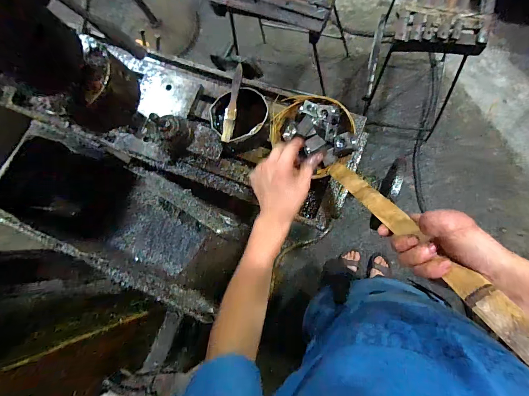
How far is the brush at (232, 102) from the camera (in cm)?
53.1
